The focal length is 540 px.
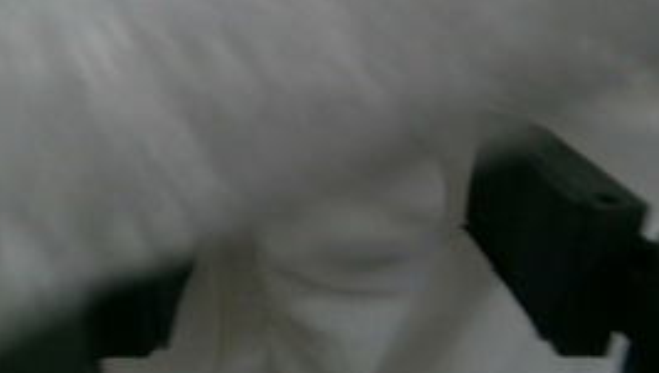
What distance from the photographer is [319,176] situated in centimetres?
9.4

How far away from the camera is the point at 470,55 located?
0.106 m

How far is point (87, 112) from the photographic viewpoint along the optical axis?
8.7 centimetres

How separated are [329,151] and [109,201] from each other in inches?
1.46

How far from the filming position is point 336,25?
10.3cm

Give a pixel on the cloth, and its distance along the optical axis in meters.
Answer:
(334,265), 0.093 meters

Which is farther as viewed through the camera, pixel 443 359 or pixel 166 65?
pixel 443 359

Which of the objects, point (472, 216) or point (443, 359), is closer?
point (472, 216)

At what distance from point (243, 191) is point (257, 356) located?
0.041 metres

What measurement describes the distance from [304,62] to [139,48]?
1.18 inches

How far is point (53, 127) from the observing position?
0.085 metres

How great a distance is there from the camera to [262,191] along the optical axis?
3.59 inches

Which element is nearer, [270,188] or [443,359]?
[270,188]

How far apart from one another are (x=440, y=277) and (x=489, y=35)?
5.0 centimetres

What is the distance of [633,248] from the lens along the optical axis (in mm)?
77

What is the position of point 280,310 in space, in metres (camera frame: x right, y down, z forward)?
(-0.009, 0.022, 0.096)

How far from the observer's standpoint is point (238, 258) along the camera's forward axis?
0.093 metres

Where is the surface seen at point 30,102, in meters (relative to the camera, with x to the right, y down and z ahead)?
(-0.050, -0.014, 0.086)
